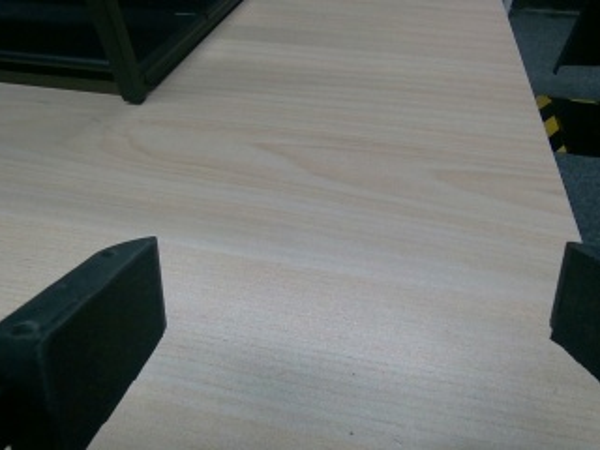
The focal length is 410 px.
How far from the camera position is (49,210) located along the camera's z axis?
0.966 feet

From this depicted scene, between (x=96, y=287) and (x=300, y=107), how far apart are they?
338 mm

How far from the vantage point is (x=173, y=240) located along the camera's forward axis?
270 millimetres

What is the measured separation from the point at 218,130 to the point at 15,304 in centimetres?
20.0

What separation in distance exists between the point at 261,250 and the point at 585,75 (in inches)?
96.47

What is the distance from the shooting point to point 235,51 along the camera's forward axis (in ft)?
1.58

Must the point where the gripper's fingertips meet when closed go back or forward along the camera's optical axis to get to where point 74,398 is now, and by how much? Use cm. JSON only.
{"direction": "back", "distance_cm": 4.6}

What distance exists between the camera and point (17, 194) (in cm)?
30.9

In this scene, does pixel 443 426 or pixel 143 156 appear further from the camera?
pixel 143 156

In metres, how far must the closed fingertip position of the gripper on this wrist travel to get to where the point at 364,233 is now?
0.16

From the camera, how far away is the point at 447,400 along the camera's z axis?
190 millimetres

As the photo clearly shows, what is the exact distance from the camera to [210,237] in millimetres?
272

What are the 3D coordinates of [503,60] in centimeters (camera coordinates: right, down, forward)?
(23.1, -18.7, 45.0)

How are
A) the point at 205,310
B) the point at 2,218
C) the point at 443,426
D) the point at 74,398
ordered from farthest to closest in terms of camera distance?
the point at 2,218 > the point at 205,310 > the point at 443,426 > the point at 74,398

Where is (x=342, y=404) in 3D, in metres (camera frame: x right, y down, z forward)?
(0.020, 0.084, 0.191)

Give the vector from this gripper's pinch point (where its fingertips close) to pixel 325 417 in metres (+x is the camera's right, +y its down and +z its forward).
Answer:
(-0.003, 0.082, 0.075)

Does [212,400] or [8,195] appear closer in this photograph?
[212,400]

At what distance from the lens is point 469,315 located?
22.2 centimetres

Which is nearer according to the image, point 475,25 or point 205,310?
point 205,310

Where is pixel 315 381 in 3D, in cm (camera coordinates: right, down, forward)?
(0.8, 7.7, 19.9)

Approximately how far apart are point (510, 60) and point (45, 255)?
1.598 ft

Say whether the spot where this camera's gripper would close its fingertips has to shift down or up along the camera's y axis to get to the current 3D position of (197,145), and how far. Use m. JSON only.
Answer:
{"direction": "up", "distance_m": 0.073}

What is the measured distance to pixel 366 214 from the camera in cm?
28.1

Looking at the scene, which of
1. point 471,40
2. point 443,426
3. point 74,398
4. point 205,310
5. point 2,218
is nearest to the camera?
point 74,398

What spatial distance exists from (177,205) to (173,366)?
12.4cm

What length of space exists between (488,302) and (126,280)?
0.680 ft

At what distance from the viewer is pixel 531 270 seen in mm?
242
